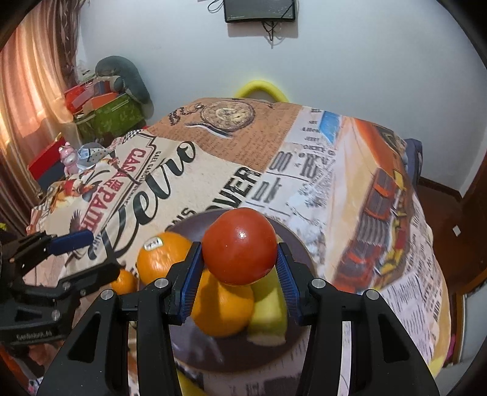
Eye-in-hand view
In a frame centered on the stickered orange near (161, 256) with image x pointing right, is the x coordinate of the red tomato near (238, 245) positive or negative?
positive
If the image were rotated a full 360 degrees, which side would the grey cushion near (123, 73) be on, right or left?
left
Assuming identical actual sizes, which would cover fewer pixels: the stickered orange near (161, 256) or the red tomato near (238, 245)?
the stickered orange
